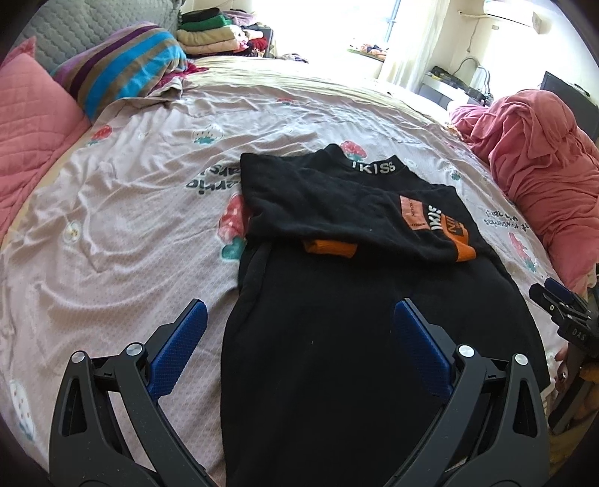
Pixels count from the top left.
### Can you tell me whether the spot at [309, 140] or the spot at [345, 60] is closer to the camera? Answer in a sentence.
I'd say the spot at [309, 140].

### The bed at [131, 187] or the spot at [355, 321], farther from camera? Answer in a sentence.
The bed at [131, 187] is the more distant one.

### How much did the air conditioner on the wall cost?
Can't tell from the photo.

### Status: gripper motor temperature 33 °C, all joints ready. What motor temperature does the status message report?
It reports a gripper motor temperature of 33 °C.

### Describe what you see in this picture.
A gripper with blue pads is held over a bed where a black garment with orange patches is laid out and partly folded, with pillows, a stack of folded fabric and a bunched pink blanket around it.

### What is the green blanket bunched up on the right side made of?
The bunched blanket on the right is pink, not green, and its material can't be told for sure from the photo.

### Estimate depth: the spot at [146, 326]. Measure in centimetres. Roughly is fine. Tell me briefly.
Around 14 cm.

